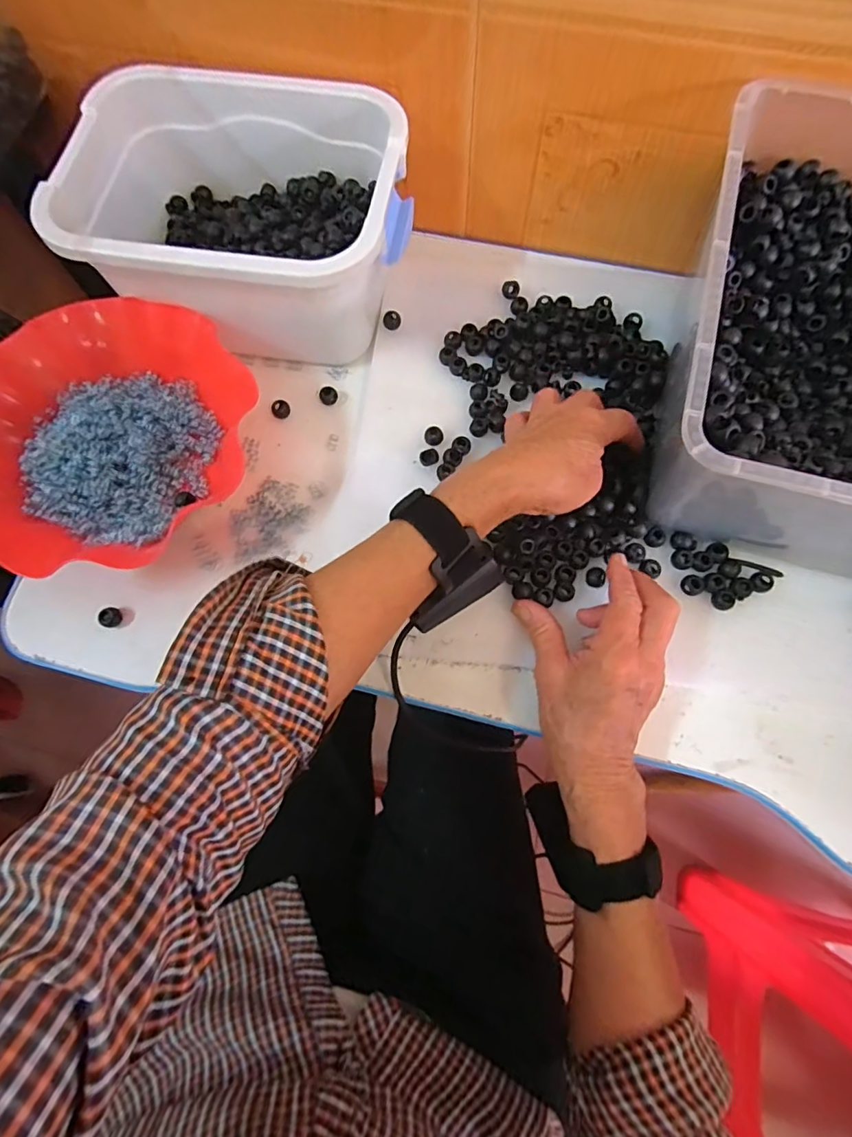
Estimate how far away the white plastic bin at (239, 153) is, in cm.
42.4
